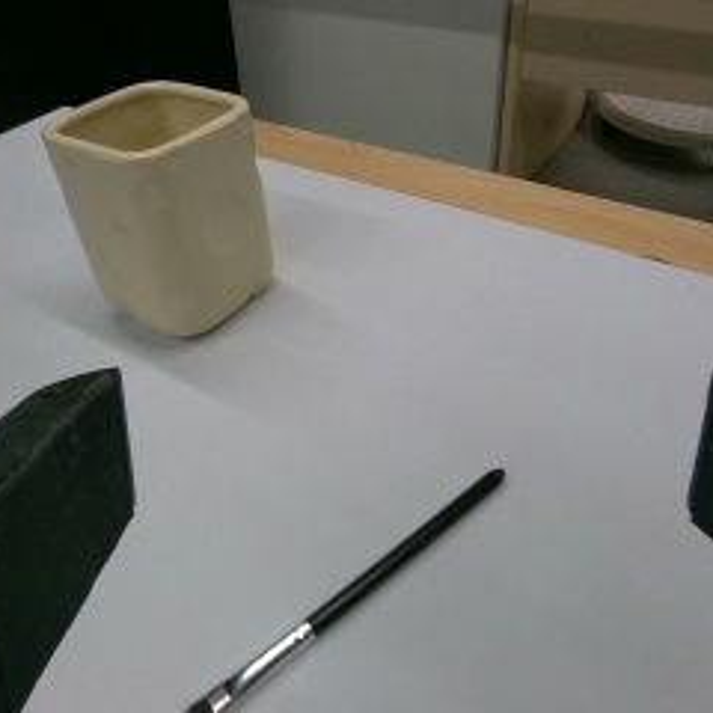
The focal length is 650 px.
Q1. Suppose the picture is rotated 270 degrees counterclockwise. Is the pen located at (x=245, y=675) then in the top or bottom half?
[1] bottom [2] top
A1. 2

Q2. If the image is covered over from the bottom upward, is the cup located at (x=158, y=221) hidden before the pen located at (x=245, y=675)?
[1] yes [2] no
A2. 2

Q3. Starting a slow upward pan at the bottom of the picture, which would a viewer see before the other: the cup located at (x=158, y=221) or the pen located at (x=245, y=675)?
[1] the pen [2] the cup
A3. 1

